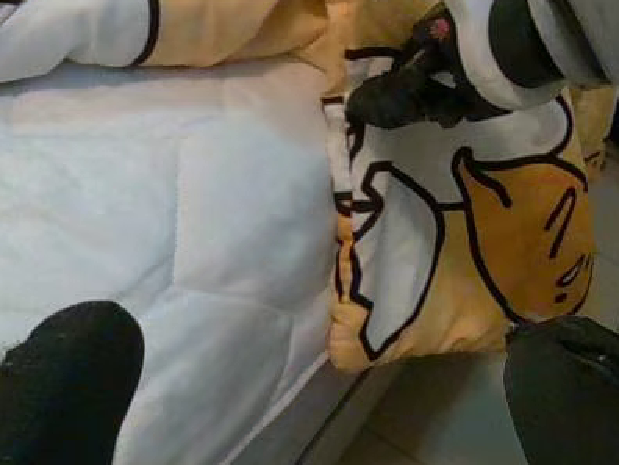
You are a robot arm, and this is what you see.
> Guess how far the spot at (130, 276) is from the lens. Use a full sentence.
The camera depth at the spot at (130, 276) is 0.314 m.
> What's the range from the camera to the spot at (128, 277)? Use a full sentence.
From the viewpoint of this photo, the spot at (128, 277) is 0.313 m away.
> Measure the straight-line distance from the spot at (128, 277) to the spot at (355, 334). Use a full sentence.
A string stretched from the spot at (128, 277) to the spot at (355, 334) would measure 0.153 m.
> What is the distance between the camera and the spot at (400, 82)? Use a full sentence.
From where the picture was taken, the spot at (400, 82) is about 0.323 m away.
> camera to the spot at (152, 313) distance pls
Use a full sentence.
The range from the camera to the spot at (152, 313) is 0.312 m.
